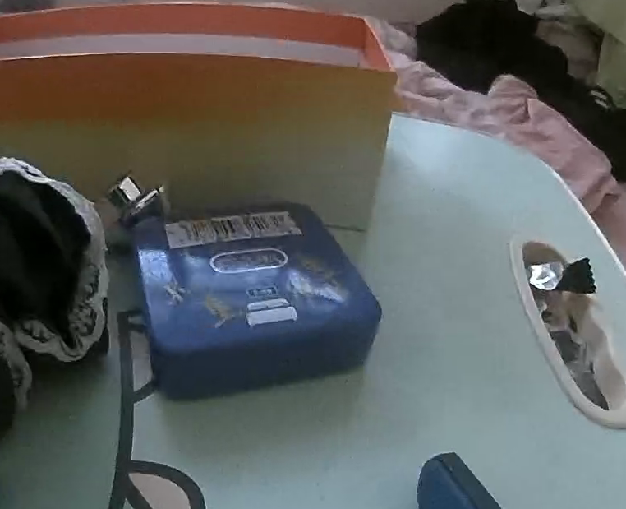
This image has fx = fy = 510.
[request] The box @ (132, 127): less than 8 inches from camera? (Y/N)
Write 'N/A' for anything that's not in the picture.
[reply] Y
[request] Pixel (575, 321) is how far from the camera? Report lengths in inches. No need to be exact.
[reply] 7 inches
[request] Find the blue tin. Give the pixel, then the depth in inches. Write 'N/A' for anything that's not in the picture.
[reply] (255, 299), 5 inches
